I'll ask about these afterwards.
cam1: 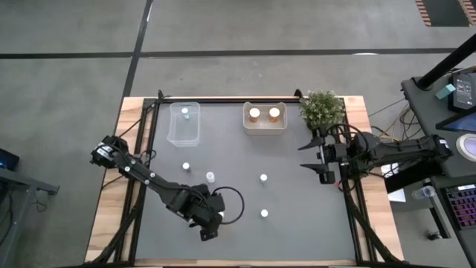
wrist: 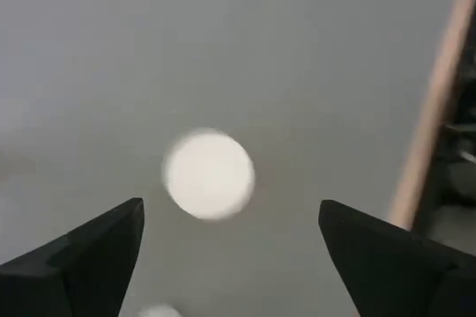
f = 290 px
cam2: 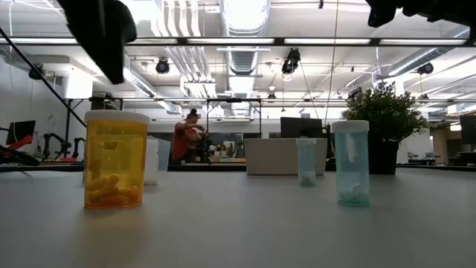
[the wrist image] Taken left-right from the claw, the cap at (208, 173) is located 10 millimeters to the left.
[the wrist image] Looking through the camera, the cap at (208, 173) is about 150 millimeters away.
